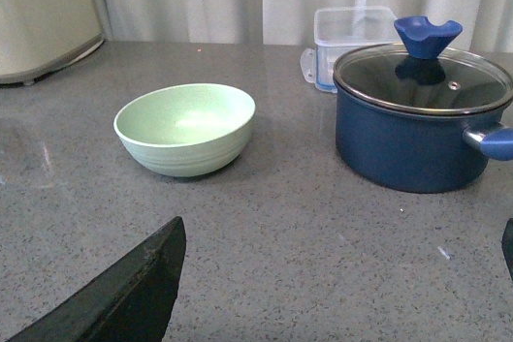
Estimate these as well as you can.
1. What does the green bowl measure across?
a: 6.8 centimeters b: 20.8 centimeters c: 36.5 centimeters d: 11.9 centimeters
d: 11.9 centimeters
